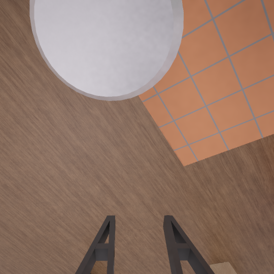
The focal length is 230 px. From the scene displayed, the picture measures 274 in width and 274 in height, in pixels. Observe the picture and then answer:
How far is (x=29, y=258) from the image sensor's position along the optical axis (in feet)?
7.751

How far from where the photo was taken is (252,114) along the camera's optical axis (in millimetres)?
239

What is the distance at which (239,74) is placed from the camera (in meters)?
0.219

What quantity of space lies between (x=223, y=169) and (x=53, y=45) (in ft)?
4.831

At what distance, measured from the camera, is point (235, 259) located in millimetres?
1935

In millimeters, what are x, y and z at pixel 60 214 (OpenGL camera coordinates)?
(-631, -639, -1878)

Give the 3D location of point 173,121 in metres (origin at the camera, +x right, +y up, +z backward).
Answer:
(0.039, 0.017, -0.253)

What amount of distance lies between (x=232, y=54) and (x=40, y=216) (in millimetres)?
2081

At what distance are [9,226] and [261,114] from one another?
2.391 metres

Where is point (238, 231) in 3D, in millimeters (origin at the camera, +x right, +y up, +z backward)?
(741, -691, -1739)

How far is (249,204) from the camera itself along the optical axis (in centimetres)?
157.5

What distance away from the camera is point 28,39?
44.15 inches

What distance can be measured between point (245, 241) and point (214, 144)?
186.0 centimetres

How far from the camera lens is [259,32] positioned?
0.199 m

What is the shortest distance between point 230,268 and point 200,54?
215.2 cm

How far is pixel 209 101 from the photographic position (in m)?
0.236

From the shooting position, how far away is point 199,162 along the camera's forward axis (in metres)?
1.428
